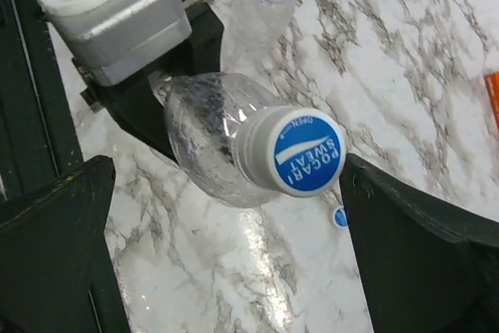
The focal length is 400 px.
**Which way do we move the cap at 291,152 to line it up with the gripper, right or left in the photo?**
Left

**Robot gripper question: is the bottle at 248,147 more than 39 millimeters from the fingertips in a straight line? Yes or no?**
No

